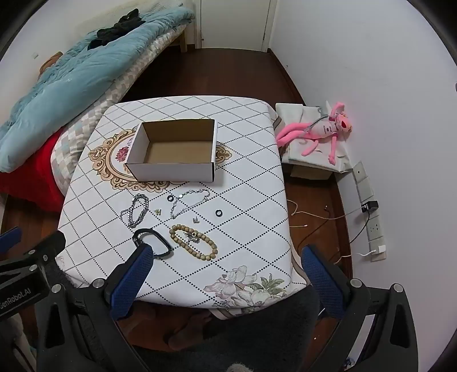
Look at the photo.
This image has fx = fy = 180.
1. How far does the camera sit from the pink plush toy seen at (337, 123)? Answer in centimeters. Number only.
63.8
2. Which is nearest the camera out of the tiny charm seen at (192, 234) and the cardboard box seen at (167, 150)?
tiny charm
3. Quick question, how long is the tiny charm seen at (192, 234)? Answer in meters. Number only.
0.098
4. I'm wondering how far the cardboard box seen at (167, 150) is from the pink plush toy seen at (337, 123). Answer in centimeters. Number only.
71.8
